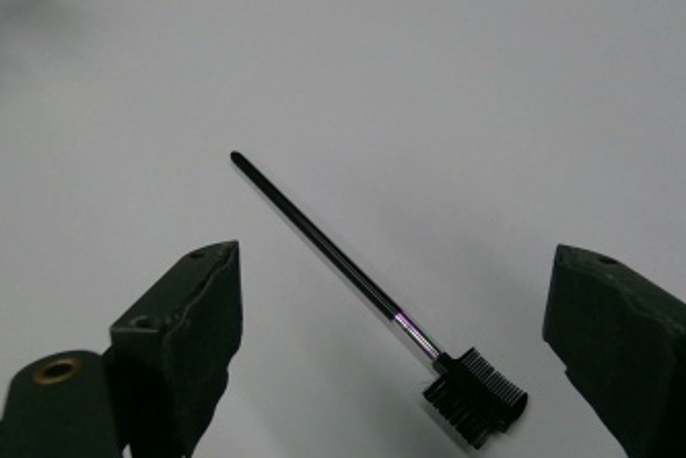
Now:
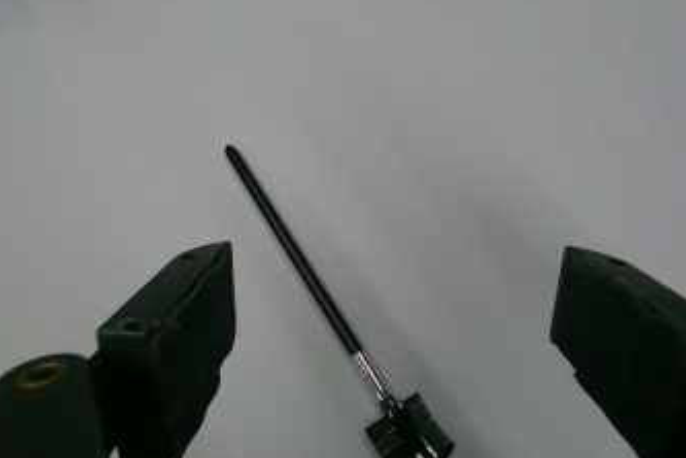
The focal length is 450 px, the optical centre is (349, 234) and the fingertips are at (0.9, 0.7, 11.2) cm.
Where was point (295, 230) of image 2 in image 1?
[312, 216]
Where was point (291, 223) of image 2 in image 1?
[307, 211]
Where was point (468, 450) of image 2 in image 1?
[544, 399]
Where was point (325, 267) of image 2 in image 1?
[348, 244]
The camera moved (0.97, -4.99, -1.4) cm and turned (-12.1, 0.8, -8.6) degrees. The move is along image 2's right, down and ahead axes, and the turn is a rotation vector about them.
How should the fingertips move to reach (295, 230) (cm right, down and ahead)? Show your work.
Same point in image 1: (312, 216)
Lens distortion: small
Corrected for the turn = (312, 216) rotated by (12.1, -0.8, 8.6) degrees = (315, 113)
Parallax in y = 113 − 230 = -117 px
Pixels from centre = 113 − 234 = -121 px
Depth = (focal length × move down − pixels from centre × move ahead) ÷ parallax = (450 × (-4.99) − (-121) × (-1.4)) ÷ (-117) = (-2245.5 − 169.4) ÷ (-117) = -2414.9 ÷ (-117) = 20.6 cm
Right of the camera = (x − centre x) × depth ÷ focal length = (295 − 349) × 20.6 ÷ 450 = -2.5 cm
Down from the camera = (y − centre y) × depth ÷ focal length = (230 − 234) × 20.6 ÷ 450 = -0.2 cm
Offset = (right, down, depth) − fingertips = (-2.5, -0.2, 20.6) − (0.9, 0.7, 11.2) = (-3.4, -0.9, 9.4) cm
Between the fingers? no
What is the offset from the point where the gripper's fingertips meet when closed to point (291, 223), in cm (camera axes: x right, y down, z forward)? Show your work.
Same point in image 1: (307, 211)
Lens distortion: small
Corrected for the turn = (307, 211) rotated by (12.1, -0.8, 8.6) degrees = (310, 107)
Parallax in y = 107 − 223 = -116 px
Pixels from centre = 107 − 234 = -127 px
Depth = (focal length × move down − pixels from centre × move ahead) ÷ parallax = (450 × (-4.99) − (-127) × (-1.4)) ÷ (-116) = (-2245.5 − 177.8) ÷ (-116) = -2423.3 ÷ (-116) = 20.9 cm
Right of the camera = (x − centre x) × depth ÷ focal length = (291 − 349) × 20.9 ÷ 450 = -2.7 cm
Down from the camera = (y − centre y) × depth ÷ focal length = (223 − 234) × 20.9 ÷ 450 = -0.5 cm
Offset = (right, down, depth) − fingertips = (-2.7, -0.5, 20.9) − (0.9, 0.7, 11.2) = (-3.6, -1.2, 9.7) cm
Between the fingers? no
